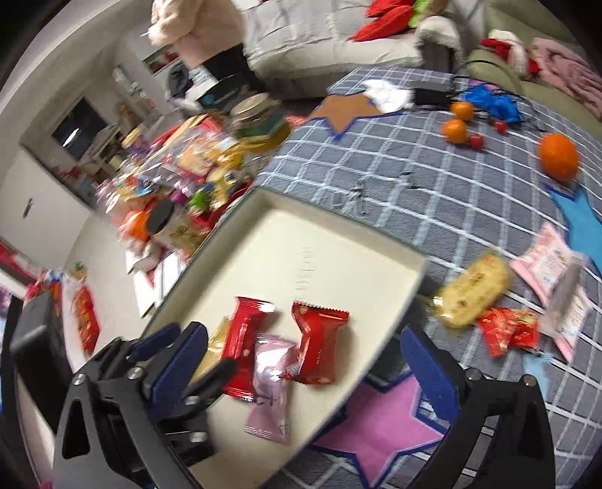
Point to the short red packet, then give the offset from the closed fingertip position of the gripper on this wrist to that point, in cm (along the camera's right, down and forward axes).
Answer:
[320,342], offset (1.1, 2.4, 2.6)

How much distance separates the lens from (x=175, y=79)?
1.558 meters

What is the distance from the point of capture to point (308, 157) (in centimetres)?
30.3

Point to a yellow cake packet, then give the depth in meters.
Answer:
(470, 296), 0.147 meters

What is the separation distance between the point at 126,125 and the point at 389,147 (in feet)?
17.353

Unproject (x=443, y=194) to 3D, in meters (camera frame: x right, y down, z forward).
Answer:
(0.149, -0.067, 0.210)

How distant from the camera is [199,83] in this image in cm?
161.5

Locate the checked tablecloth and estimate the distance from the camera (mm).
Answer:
(376, 180), 247 mm

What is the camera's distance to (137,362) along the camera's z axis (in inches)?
5.43

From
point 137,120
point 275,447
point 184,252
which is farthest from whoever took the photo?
point 137,120

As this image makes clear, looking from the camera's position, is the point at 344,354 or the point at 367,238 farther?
the point at 367,238

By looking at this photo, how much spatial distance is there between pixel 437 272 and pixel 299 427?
176 millimetres

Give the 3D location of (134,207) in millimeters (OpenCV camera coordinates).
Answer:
(-561, -163, 611)

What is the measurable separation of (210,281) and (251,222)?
0.087 meters

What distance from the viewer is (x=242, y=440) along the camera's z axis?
15.7cm

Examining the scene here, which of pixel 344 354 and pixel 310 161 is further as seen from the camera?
pixel 310 161

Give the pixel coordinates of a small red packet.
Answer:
[507,331]

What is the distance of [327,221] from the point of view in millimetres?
220

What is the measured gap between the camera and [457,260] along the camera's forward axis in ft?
0.580

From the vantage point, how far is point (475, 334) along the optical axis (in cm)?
14.3

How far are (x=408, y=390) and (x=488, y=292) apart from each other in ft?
0.333
